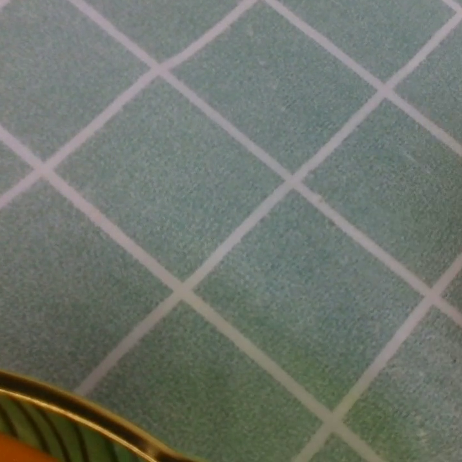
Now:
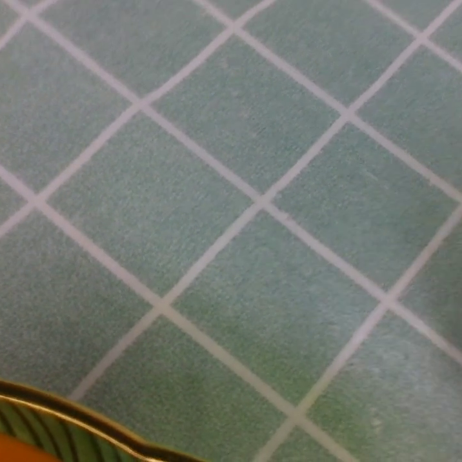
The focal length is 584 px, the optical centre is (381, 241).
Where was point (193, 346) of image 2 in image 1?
[217, 337]
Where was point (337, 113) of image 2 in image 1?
[373, 89]
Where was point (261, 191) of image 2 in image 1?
[291, 169]
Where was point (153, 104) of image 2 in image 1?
[173, 70]
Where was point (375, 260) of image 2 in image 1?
[417, 249]
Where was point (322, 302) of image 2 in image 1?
[360, 294]
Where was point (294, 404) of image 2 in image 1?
[330, 408]
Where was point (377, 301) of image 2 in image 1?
[420, 296]
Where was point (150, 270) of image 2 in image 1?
[169, 251]
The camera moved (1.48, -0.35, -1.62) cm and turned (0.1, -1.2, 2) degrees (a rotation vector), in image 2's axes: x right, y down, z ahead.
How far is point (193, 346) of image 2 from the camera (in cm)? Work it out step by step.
Match in image 1: (217, 337)
Lens distortion: small
Corrected for the turn = (217, 337) rotated by (-0.1, 1.2, -2) degrees = (234, 343)
Parallax in x = 234 - 193 = 41 px
Pixels from centre = 234 - 381 = -147 px
Depth = (focal length * move right - pixels from centre * move ahead) / parallax = (584 * 1.48 - (-147) * (-1.62)) / 41 = (864.32 - 238.14) / 41 = 626.18 / 41 = 15.3 cm
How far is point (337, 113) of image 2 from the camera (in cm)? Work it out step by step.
Match in image 1: (373, 89)
Lens distortion: small
Corrected for the turn = (373, 89) rotated by (-0.1, 1.2, -2) degrees = (380, 90)
Parallax in x = 380 - 337 = 43 px
Pixels from centre = 380 - 381 = -1 px
Depth = (focal length * move right - pixels from centre * move ahead) / parallax = (584 * 1.48 - (-1) * (-1.62)) / 43 = (864.32 - 1.62) / 43 = 862.7 / 43 = 20.1 cm
